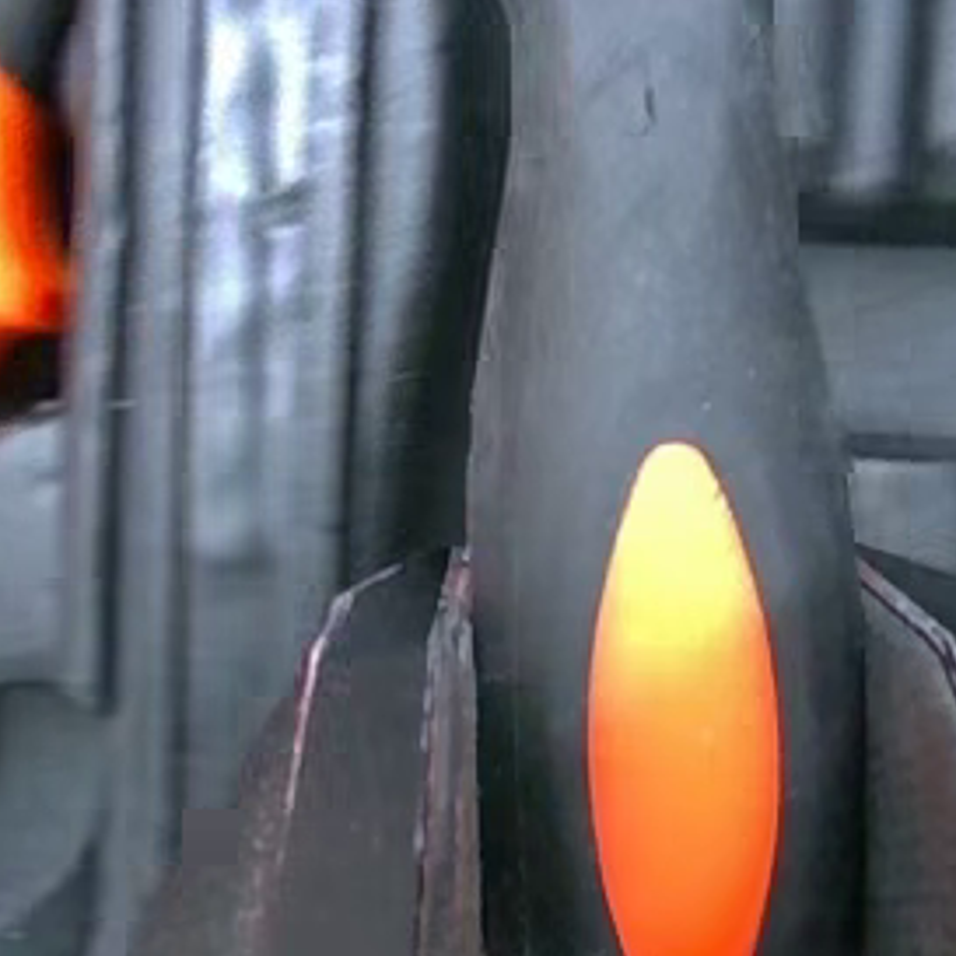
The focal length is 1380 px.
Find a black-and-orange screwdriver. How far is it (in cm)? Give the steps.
Location: (646, 390)
Endpoints: (466, 475), (840, 454)
Span in the image = √((840 - 466)² + (475 - 454)²) = 375 px
Actual span ≈ 2.3 cm
Distance from the camera = focal length · actual span / span in the image = 1380 · 2.3 / 375 = 8.5 cm
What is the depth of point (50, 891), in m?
0.117
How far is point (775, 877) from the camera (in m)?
0.078
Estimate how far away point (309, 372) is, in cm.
10.1
